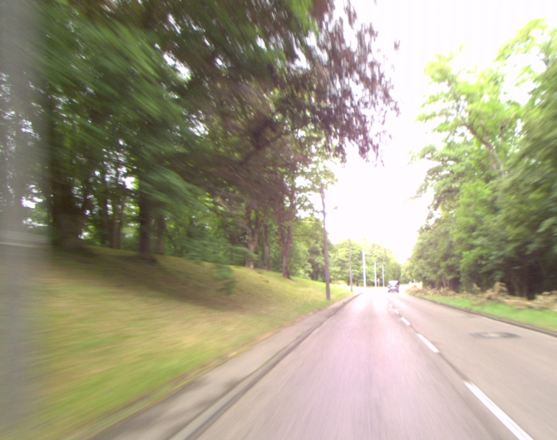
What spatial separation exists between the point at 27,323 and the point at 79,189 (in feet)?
17.8

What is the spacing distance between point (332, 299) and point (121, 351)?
28.1 metres

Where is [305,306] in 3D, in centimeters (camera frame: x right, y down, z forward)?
(166, 490, 2406)

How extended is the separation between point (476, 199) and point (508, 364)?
65.4 ft

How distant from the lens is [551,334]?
972cm

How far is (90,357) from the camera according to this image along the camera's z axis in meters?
7.62

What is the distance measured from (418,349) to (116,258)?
14948 millimetres

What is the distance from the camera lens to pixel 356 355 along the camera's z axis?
9231 mm

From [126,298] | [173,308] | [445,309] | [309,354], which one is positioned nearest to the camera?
[309,354]

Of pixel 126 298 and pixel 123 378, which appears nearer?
pixel 123 378

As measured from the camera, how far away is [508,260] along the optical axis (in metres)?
20.8

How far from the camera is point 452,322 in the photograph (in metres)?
15.3

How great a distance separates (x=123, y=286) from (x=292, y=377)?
8.51 meters

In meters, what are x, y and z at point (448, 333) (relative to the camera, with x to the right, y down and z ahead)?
(5.27, 3.45, 12.07)

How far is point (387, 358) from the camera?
862cm

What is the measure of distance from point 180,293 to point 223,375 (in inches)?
375

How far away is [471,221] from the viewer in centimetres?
2449

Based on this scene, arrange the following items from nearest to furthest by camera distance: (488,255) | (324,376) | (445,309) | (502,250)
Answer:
1. (324,376)
2. (502,250)
3. (445,309)
4. (488,255)

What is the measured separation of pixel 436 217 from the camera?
47.6 m

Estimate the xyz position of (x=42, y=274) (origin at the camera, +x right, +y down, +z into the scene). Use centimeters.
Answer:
(-594, 152, 1250)

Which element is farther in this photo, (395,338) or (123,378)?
(395,338)

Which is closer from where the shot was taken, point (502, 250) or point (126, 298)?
point (126, 298)

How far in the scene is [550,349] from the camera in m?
8.32
